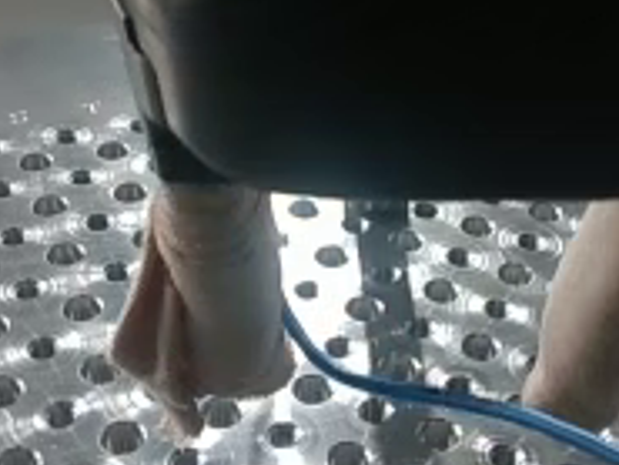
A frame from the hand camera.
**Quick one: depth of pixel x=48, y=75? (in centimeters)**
30.9 centimeters

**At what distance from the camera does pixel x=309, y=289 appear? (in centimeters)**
23.9 centimeters

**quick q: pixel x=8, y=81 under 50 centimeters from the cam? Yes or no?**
Yes

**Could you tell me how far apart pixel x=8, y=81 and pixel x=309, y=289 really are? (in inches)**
4.9 inches

